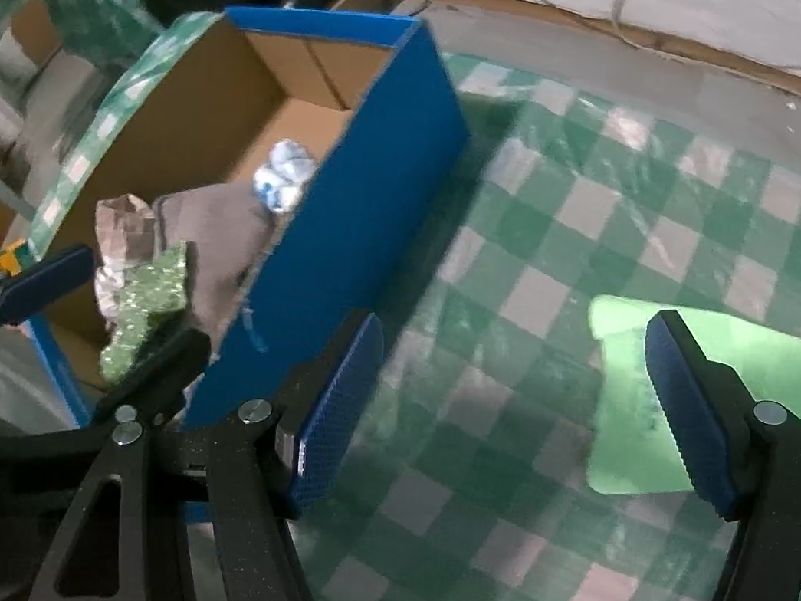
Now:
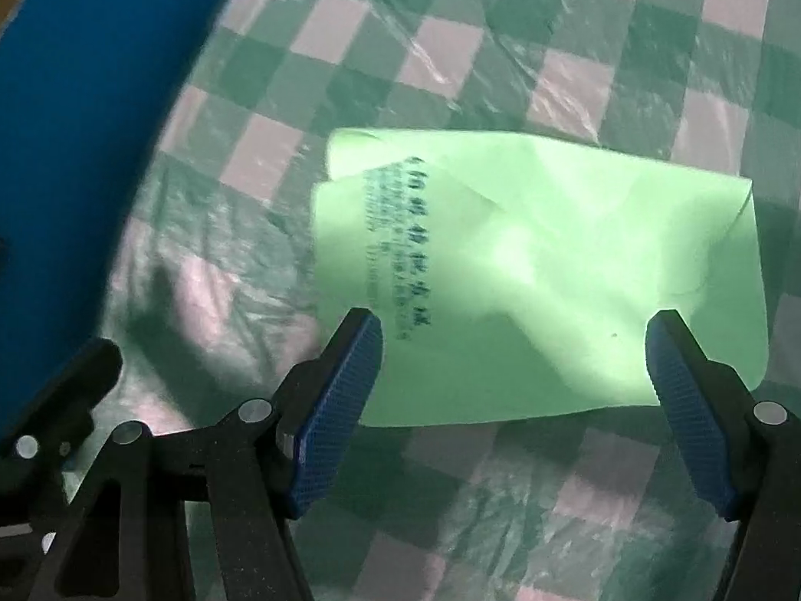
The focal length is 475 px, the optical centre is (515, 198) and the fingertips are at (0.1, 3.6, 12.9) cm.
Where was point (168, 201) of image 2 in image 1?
[449, 320]
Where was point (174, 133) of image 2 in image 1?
[455, 266]
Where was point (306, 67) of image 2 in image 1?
[570, 236]
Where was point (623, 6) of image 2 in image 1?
[787, 229]
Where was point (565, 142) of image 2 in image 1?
[746, 321]
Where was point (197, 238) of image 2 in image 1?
[475, 353]
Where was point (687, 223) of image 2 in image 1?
out of view
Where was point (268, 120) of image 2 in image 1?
[540, 273]
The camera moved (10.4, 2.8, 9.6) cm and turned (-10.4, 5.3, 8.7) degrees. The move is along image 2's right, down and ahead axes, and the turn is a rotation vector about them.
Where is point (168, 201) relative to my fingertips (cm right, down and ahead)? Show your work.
Match in image 1: (449, 320)
Lens distortion: too large to triangulate
Estimated depth ≈ 17.6 cm
Right of the camera ≈ -16.0 cm
Down from the camera ≈ 0.1 cm
From the fingertips = (right, down, depth) − fingertips = (-16.0, 0.1, 17.6) − (0.1, 3.6, 12.9) = (-16.1, -3.5, 4.7) cm
Between the fingers? no
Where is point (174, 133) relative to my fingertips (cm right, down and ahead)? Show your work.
Match in image 1: (455, 266)
Lens distortion: too large to triangulate
Estimated depth ≈ 18.3 cm
Right of the camera ≈ -16.3 cm
Down from the camera ≈ -3.1 cm
From the fingertips = (right, down, depth) − fingertips = (-16.3, -3.1, 18.3) − (0.1, 3.6, 12.9) = (-16.4, -6.7, 5.4) cm
Between the fingers? no
